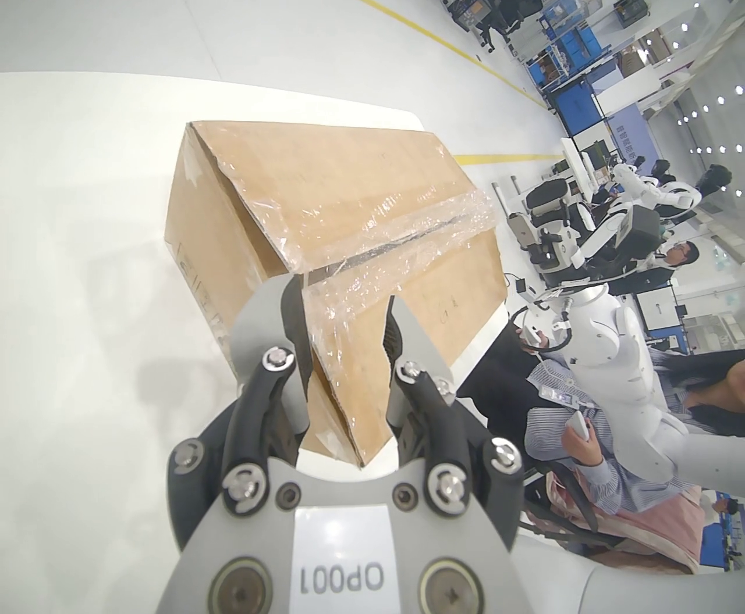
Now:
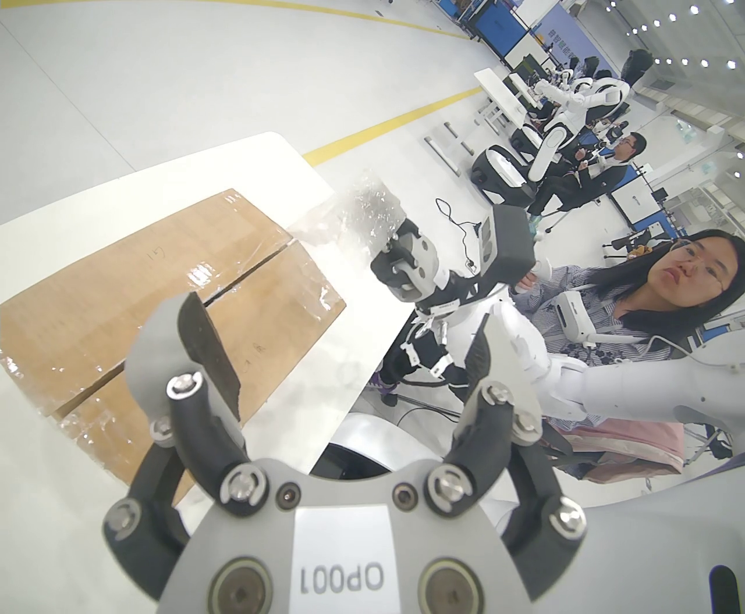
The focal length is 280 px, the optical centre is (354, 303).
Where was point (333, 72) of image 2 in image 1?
[428, 94]
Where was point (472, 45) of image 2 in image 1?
[548, 115]
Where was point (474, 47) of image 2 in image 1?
[549, 118]
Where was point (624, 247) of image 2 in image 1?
hidden
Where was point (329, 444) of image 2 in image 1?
hidden
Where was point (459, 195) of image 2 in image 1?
[509, 246]
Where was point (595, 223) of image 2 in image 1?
hidden
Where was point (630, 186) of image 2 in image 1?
[657, 293]
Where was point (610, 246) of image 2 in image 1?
hidden
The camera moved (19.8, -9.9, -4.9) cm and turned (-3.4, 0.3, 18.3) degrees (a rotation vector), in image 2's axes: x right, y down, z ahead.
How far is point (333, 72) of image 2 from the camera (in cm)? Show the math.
Same point in image 1: (428, 94)
Lens distortion: too large to triangulate
Depth ≈ 233.1 cm
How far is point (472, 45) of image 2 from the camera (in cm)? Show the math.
Same point in image 1: (548, 115)
Lens distortion: too large to triangulate
Depth ≈ 582.5 cm
